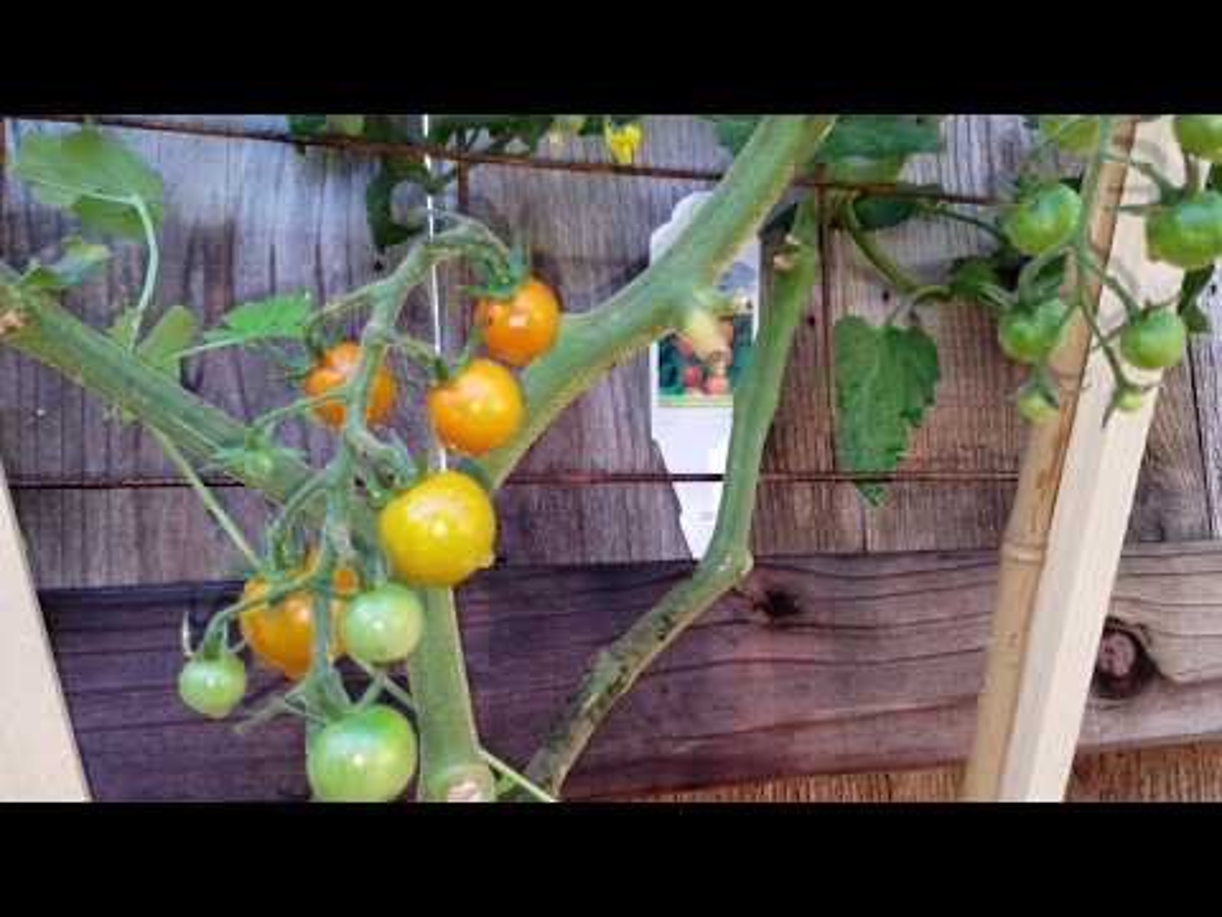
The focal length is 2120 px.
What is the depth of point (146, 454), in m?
0.758
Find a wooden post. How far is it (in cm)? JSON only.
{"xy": [1073, 541], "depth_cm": 70.7}
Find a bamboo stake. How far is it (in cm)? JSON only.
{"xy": [1034, 523], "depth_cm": 71.9}
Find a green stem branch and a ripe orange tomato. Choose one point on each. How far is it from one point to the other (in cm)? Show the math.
Green stem branch: at (726, 528), depth ≈ 73.6 cm
Ripe orange tomato: at (291, 622), depth ≈ 54.7 cm
Gap across the image ≈ 12.4 cm
Depth gap = 73.6 − 54.7 = 18.9 cm
Distance = √(gap across the image² + depth gap²) = √(12.4² + 18.9²) = 22.6 cm
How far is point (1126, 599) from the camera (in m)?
0.859
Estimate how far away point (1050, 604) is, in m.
0.715
